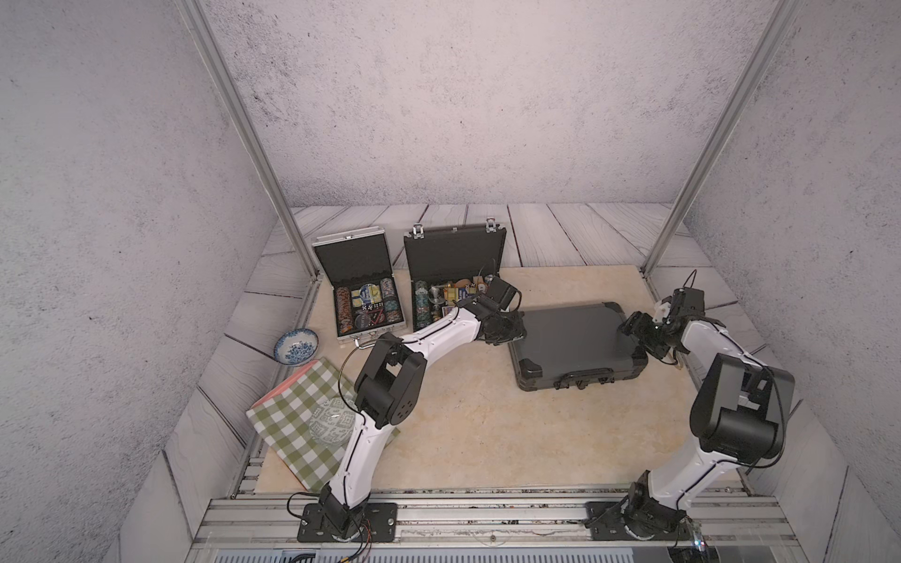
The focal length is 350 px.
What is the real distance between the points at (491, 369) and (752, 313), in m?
0.640
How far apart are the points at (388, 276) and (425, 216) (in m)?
0.232
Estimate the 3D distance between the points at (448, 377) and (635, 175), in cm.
77.7
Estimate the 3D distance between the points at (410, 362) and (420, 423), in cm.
40.3
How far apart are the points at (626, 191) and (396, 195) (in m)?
0.683
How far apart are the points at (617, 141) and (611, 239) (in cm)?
34.2
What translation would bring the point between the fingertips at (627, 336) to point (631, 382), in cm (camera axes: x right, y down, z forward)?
0.4, 12.1, -1.3
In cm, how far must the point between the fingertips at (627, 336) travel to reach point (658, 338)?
15.0
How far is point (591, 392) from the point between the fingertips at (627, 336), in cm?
18.1
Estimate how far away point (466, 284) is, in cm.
114.7
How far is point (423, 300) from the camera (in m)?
1.108
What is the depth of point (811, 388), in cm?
69.2
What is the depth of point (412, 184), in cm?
102.9
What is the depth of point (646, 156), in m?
0.966
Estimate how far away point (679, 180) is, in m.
1.013
